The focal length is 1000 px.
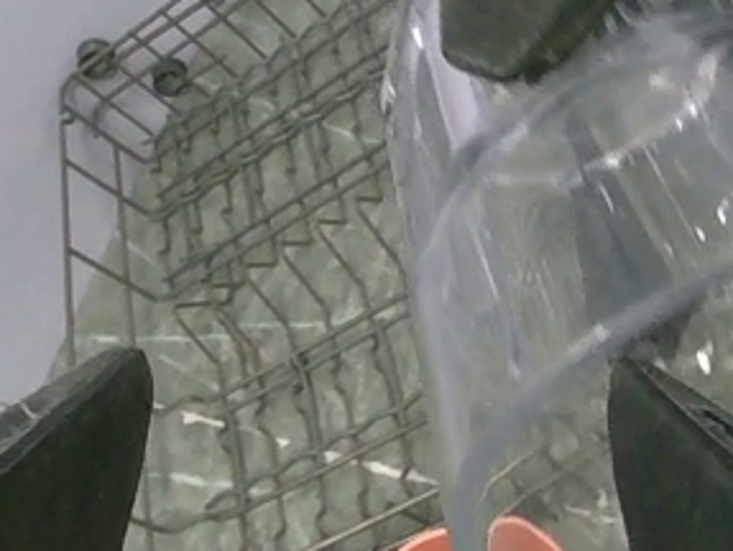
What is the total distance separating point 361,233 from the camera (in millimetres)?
658

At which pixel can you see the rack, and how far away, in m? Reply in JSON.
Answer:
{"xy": [251, 284], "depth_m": 0.669}

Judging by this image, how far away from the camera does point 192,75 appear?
82.6 centimetres

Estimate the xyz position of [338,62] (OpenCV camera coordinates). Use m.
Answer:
(-0.021, -0.159, 0.743)

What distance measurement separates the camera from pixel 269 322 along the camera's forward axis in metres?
0.667

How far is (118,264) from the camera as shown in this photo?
0.781 metres

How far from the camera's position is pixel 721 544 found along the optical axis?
0.372 ft

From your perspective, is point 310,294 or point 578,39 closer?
point 578,39

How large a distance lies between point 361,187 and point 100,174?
24.3 cm

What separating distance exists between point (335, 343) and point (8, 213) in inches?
11.04

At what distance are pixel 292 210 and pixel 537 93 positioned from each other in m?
0.581

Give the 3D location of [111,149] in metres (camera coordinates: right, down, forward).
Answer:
(-0.204, -0.101, 0.802)

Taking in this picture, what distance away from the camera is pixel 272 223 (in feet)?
2.326

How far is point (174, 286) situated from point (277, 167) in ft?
0.377

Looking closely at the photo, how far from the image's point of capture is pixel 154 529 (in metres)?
0.611

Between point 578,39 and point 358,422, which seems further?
point 358,422

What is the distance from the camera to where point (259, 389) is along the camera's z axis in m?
0.648

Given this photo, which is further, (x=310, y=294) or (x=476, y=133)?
(x=310, y=294)
